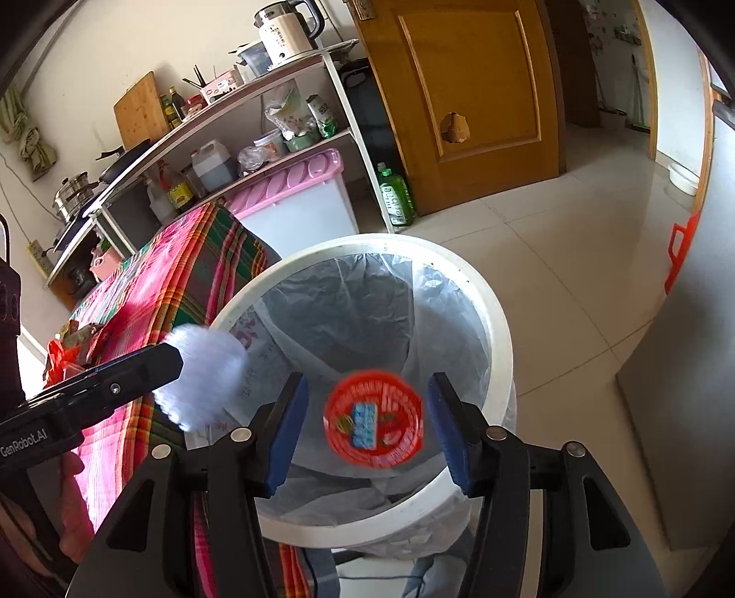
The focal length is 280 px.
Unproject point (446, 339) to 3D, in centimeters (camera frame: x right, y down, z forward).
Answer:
(6.6, 2.4, 22.6)

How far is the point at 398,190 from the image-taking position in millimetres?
954

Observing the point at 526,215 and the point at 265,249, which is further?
the point at 526,215

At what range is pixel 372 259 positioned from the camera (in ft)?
0.829

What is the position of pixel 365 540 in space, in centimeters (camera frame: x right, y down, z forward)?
(0.0, 10.4, 9.6)

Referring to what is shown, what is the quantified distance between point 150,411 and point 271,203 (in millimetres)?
879

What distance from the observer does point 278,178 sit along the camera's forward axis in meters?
1.001

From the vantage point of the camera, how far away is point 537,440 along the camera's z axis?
0.450 m

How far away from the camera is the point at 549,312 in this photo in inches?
24.93

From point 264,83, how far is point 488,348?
96.1cm

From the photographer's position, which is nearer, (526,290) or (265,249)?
(265,249)

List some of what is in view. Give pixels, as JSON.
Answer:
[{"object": "round red lid", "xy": [373, 421]}]

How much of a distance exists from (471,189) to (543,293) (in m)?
0.560

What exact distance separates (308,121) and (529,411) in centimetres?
119.3

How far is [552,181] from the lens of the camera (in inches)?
39.97

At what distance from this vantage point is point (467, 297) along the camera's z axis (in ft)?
0.593

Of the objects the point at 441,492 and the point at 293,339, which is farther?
the point at 293,339

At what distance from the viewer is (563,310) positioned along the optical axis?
2.036 feet
